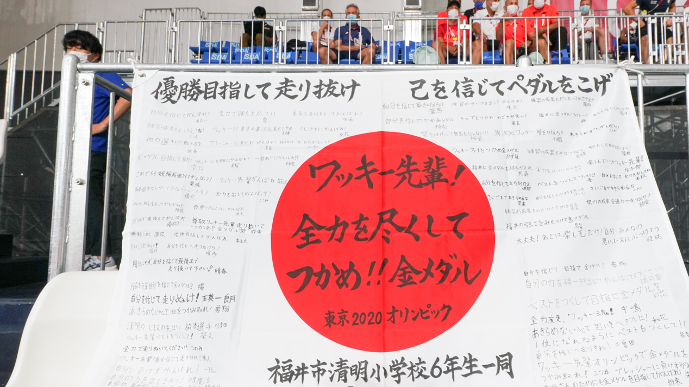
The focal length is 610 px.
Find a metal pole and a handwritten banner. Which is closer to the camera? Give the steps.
Metal pole: at (62, 165), depth ≈ 148.6 cm
Handwritten banner: at (402, 258), depth ≈ 126.0 cm
Comparison: 126.0 < 148.6
Closer: handwritten banner
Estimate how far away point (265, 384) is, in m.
1.187
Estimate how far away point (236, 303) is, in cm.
124.2
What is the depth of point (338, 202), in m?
1.285
